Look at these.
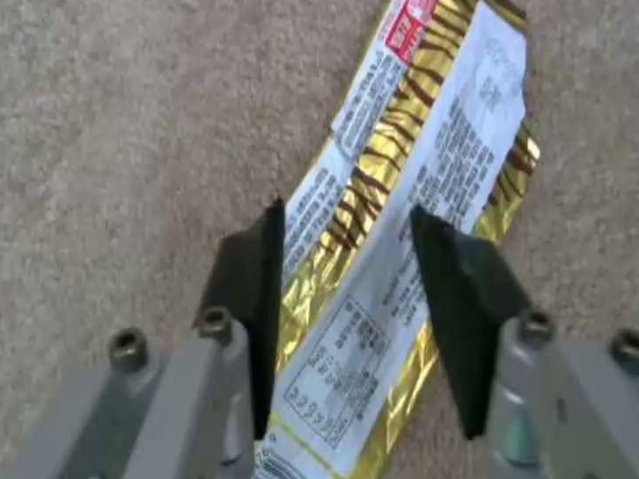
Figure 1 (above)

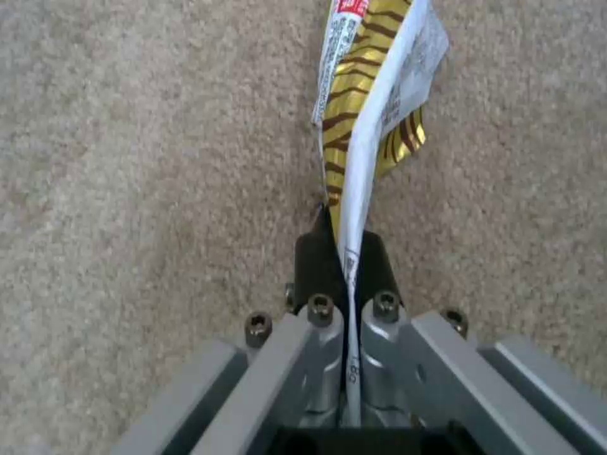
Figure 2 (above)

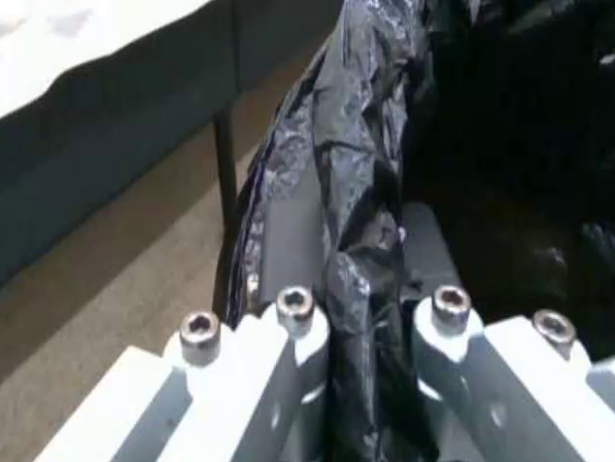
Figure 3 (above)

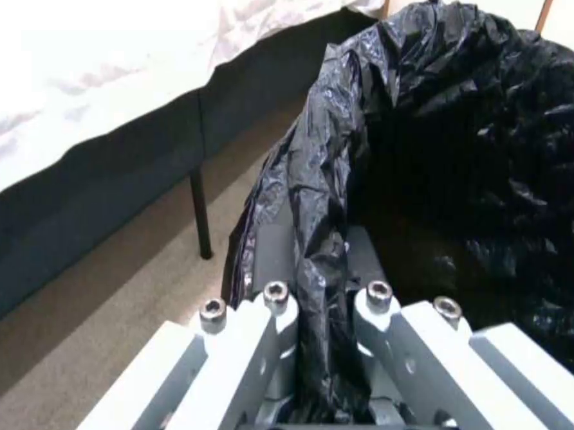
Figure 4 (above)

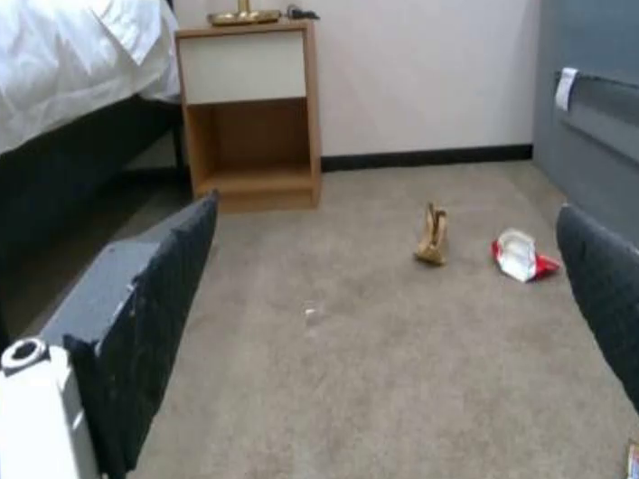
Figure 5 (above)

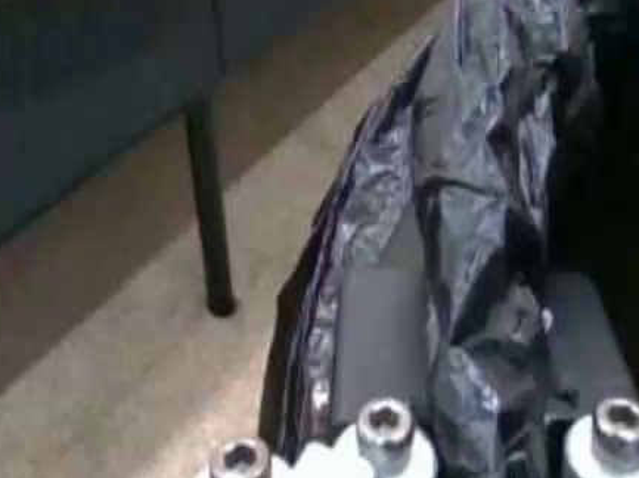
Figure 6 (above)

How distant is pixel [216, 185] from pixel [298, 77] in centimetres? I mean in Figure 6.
The distance separating pixel [298, 77] and pixel [216, 185] is roughly 35.0 cm.
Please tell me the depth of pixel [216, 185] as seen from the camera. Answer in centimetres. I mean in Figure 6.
Along the camera's viewing axis, pixel [216, 185] is 64.7 cm out.
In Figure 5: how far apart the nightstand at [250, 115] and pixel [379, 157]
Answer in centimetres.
The actual distance between the nightstand at [250, 115] and pixel [379, 157] is close to 50.6 cm.
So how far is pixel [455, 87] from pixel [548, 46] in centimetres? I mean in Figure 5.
The vector from pixel [455, 87] to pixel [548, 46] has a length of 33.1 cm.
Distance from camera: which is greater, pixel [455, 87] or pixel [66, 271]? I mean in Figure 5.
Depth comparison of pixel [455, 87] and pixel [66, 271]: the farther is pixel [455, 87].
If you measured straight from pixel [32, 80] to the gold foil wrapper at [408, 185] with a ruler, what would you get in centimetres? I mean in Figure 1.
The estimated distance from the gold foil wrapper at [408, 185] to pixel [32, 80] is 15.9 cm.
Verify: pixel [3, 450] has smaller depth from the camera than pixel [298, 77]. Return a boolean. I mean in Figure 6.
True
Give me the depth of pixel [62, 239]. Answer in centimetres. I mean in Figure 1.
The camera's distance to pixel [62, 239] comes out to 17.3 cm.
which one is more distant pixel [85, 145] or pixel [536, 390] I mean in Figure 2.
Ranking pixel [85, 145] and pixel [536, 390] by depth, the farther comes out as pixel [85, 145].
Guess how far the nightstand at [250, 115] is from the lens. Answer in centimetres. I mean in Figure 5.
The scene depth at the nightstand at [250, 115] is 166.3 cm.
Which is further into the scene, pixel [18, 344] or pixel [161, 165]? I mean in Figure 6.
Between pixel [18, 344] and pixel [161, 165], the object deeper in the scene is pixel [161, 165].
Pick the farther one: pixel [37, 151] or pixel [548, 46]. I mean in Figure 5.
Comparing pixel [548, 46] and pixel [37, 151], the more distant object is pixel [548, 46].
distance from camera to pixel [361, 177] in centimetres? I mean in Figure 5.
Pixel [361, 177] has a depth from the camera of 164.0 cm.
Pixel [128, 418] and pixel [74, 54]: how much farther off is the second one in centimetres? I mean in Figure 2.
Along the depth axis, pixel [74, 54] lies beyond pixel [128, 418] by 2.8 cm.
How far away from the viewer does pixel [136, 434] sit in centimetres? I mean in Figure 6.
The camera is separated from pixel [136, 434] by 61.3 cm.
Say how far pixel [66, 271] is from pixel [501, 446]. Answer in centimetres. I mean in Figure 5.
The actual distance between pixel [66, 271] and pixel [501, 446] is close to 108.5 cm.
